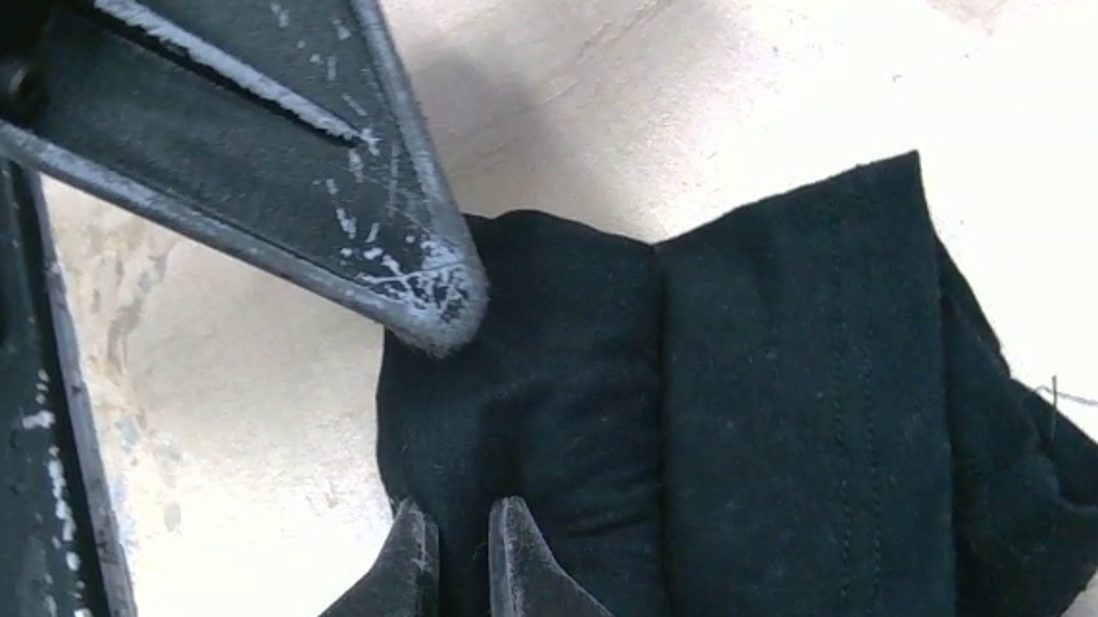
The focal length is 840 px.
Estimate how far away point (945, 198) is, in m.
0.166
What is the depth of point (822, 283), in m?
0.145
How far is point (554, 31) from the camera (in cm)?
22.6
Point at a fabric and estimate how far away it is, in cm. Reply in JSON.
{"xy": [770, 441], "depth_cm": 14.0}
